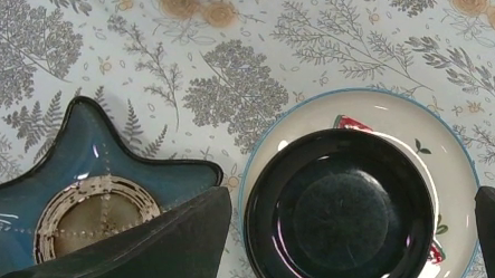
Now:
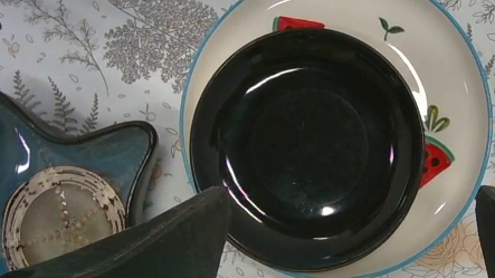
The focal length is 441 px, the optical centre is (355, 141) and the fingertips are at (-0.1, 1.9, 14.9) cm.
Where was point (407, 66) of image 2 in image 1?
[429, 180]
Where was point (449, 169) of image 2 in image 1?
[439, 264]
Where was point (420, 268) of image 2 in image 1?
out of view
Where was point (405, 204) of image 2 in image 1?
out of view
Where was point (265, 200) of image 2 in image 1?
[295, 252]
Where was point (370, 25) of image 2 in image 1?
[408, 142]
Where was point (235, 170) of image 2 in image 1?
[280, 224]
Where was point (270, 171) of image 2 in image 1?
[306, 231]
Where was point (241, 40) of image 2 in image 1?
[309, 124]
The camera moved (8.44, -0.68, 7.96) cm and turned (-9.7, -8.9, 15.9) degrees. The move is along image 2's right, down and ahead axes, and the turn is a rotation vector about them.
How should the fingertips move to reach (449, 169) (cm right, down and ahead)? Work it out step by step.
Same point in image 1: (439, 264)
Lens distortion: small
With the camera's turn undone = (439, 264) rotated by (9.7, 8.9, -15.9) degrees = (530, 154)
Parallax in x = 530 - 449 = 81 px
Pixels from centre = 530 - 355 = 175 px
Depth = (focal length * move right - pixels from centre * move ahead) / parallax = (441 * 8.44 - 175 * 7.96) / 81 = (3722.04 - 1393) / 81 = 2329.04 / 81 = 28.8 cm
Right of the camera = (x - centre x) * depth / focal length = (449 - 355) * 28.8 / 441 = 6.1 cm
Down from the camera = (y - centre y) * depth / focal length = (169 - 141) * 28.8 / 441 = 1.8 cm
Offset = (right, down, depth) - fingertips = (6.1, 1.8, 28.8) - (-0.1, 1.9, 14.9) = (6.2, -0.1, 13.9) cm
Between the fingers? no
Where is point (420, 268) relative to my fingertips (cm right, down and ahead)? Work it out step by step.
Same point in image 1: out of view, so can't triangulate
Estimated depth: about 30.4 cm
Right of the camera = (x - centre x) * depth / focal length = (420 - 355) * 30.4 / 441 = 4.5 cm
Down from the camera = (y - centre y) * depth / focal length = (268 - 141) * 30.4 / 441 = 8.8 cm
Offset = (right, down, depth) - fingertips = (4.5, 8.8, 30.4) - (-0.1, 1.9, 14.9) = (4.6, 6.9, 15.5) cm
Between the fingers? no
